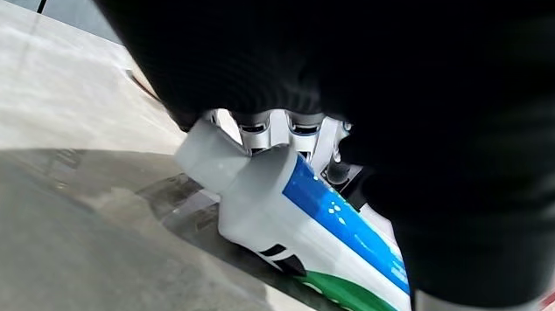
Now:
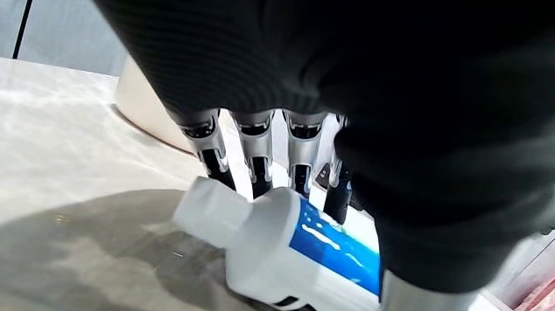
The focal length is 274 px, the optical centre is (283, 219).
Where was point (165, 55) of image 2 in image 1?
on the gripper
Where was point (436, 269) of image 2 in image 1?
on the gripper
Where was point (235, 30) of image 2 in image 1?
on the gripper
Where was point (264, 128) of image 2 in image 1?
on the gripper
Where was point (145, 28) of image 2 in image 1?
on the gripper
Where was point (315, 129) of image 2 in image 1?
on the gripper
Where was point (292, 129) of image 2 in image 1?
on the gripper
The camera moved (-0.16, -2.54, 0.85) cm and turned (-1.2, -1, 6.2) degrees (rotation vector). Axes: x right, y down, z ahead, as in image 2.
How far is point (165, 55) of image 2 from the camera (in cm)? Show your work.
Match in image 1: it moves with the camera, so can't triangulate
Estimated depth ≈ 7.5 cm
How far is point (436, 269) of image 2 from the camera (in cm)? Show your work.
Match in image 1: it moves with the camera, so can't triangulate
Estimated depth ≈ 7.0 cm
